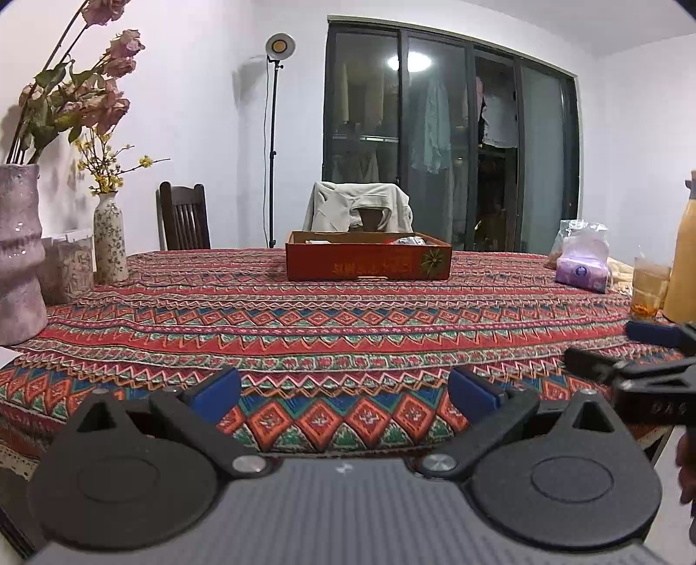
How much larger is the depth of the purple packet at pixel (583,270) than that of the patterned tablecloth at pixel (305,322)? about 0.178 meters
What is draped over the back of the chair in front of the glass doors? A pale piece of clothing
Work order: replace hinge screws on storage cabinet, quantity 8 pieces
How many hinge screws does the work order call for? 8 pieces
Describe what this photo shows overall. A gripper faces a table covered with a brightly patterned cloth, with vases of flowers on the left and various items around the tabletop. Behind the table are white walls, a standing lamp, chairs and dark-framed glass doors with clothes visible behind them. Part of another black gripper shows at the right edge.
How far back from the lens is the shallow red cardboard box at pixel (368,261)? about 0.601 meters
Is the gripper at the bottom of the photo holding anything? No, its jaws are open and empty.
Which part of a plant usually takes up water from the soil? The roots
